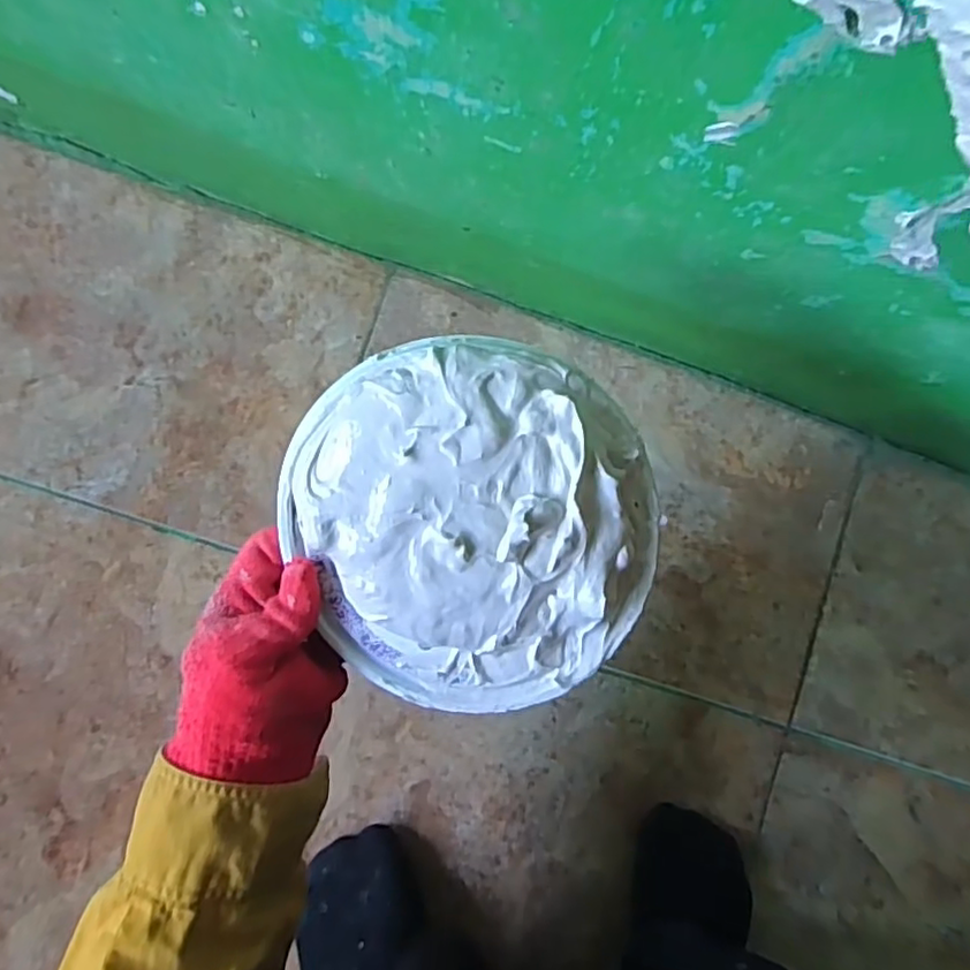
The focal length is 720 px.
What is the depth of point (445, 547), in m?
0.309
